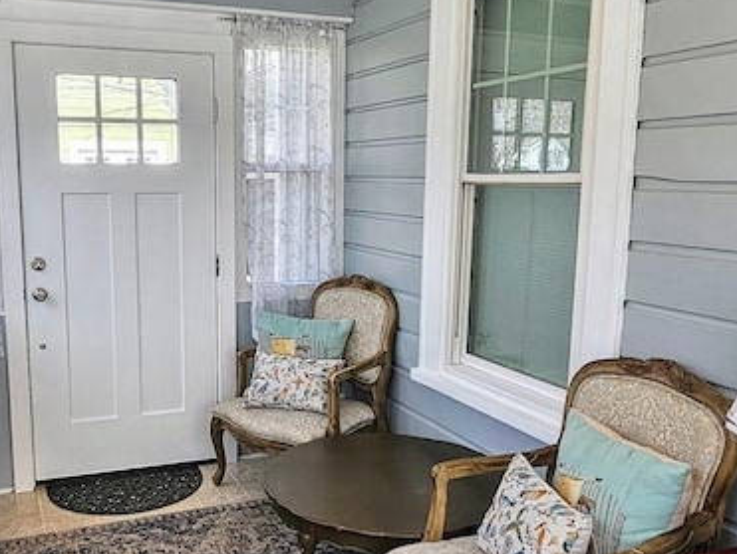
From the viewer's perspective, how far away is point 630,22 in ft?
7.50

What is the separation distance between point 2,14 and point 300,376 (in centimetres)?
207

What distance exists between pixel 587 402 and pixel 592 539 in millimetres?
450

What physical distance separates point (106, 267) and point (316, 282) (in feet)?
3.54

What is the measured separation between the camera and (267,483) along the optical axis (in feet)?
8.41

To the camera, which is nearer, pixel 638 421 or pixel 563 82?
pixel 638 421

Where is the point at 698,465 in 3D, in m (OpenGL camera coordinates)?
(0.81, -0.47, -1.99)

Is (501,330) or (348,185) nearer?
(501,330)

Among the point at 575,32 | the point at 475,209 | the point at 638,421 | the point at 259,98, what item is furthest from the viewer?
the point at 259,98

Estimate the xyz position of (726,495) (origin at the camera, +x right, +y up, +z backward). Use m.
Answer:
(0.88, -0.54, -1.98)

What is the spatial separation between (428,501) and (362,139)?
1.95m

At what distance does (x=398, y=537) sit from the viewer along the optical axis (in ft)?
7.35

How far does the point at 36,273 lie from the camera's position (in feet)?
11.2

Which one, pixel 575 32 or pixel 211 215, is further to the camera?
pixel 211 215

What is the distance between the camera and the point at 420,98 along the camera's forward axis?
333 cm

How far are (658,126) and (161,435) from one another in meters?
2.71

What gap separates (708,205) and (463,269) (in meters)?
1.21

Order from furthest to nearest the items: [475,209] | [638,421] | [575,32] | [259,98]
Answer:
[259,98] > [475,209] > [575,32] > [638,421]

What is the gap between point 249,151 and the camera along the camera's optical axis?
3.75 m

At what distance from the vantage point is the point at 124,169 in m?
3.55

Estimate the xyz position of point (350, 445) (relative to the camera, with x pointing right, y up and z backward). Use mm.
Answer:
(-74, -661, -2965)

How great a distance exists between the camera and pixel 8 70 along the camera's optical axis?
3.24 metres

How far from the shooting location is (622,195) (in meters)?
2.33
